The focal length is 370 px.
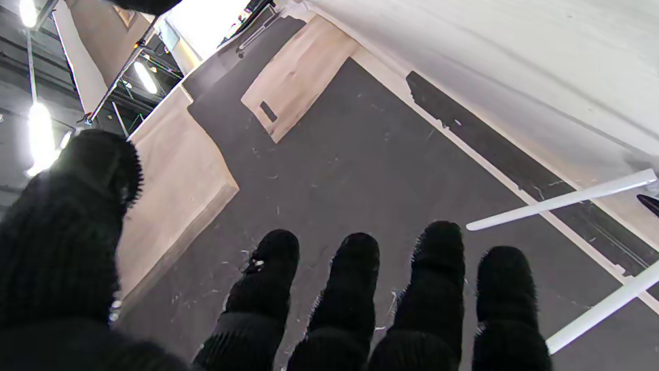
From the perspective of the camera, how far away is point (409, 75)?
30.48 inches

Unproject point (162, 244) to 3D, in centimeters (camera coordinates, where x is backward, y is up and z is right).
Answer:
(-97.1, -16.0, -45.3)

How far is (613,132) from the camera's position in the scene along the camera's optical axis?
36.9 cm

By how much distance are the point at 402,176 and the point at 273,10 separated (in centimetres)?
67.5

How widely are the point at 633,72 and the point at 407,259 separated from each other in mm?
470

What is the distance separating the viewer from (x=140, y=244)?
1012 millimetres

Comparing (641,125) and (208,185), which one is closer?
(641,125)

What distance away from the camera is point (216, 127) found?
3.425ft

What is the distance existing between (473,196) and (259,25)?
2.598ft

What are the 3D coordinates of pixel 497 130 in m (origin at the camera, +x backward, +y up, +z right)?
(-0.651, 0.094, 0.281)

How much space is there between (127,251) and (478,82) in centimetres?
99.4

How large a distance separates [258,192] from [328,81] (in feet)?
1.038

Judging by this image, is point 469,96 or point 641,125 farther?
point 469,96

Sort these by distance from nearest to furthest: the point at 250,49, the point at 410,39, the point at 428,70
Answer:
the point at 410,39 → the point at 428,70 → the point at 250,49

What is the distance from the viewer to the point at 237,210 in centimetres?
91.8

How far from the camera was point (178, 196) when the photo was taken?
0.995 m

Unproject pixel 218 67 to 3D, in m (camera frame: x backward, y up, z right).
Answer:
(-1.119, 0.370, -0.349)

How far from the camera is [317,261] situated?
0.772 m

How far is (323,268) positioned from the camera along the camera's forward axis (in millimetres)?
761

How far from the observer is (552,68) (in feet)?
1.132

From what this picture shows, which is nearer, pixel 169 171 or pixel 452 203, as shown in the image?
pixel 452 203

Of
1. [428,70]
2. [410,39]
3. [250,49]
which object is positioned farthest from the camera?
[250,49]

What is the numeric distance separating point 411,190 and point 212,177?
52.8cm
